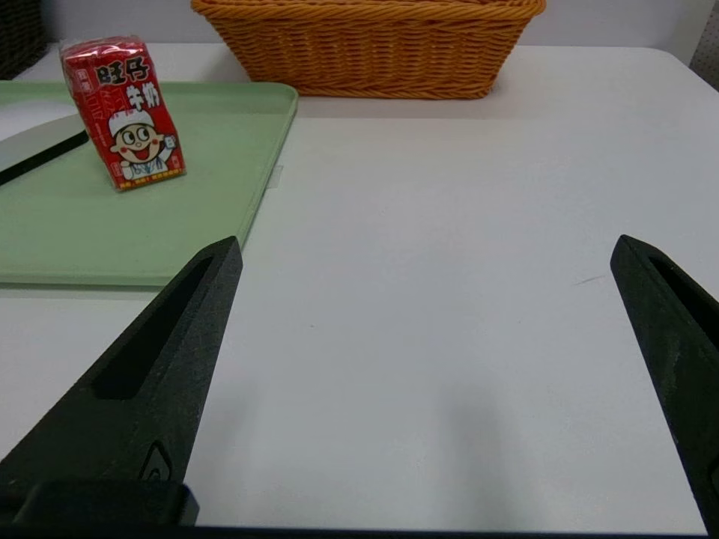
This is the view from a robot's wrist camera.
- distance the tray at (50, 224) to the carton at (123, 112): 0.085 m
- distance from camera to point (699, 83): 0.470 m
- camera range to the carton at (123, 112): 0.313 m
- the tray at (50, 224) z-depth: 0.318 m
